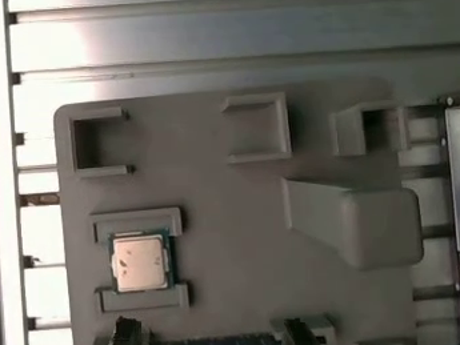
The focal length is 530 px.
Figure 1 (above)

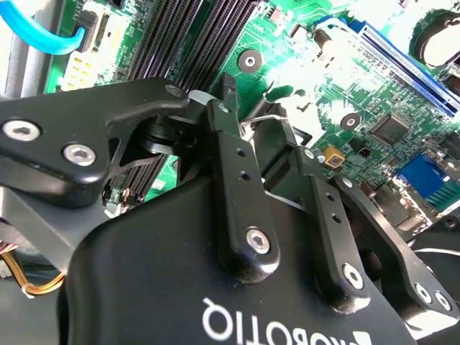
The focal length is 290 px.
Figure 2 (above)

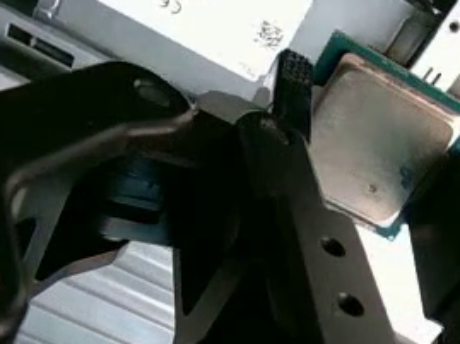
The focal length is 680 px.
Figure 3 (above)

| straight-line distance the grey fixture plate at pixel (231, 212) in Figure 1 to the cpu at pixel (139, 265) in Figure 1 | 67 mm |
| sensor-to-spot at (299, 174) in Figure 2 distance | 113 mm |
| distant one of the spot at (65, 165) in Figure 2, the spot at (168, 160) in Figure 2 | The spot at (168, 160) in Figure 2 |
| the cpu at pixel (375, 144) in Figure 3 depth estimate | 147 mm |
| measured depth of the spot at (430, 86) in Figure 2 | 154 mm |
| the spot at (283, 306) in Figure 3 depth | 82 mm |
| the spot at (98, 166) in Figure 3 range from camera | 108 mm |
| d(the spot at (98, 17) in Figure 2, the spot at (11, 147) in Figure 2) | 80 mm |
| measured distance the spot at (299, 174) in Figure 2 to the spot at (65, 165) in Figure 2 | 81 mm |
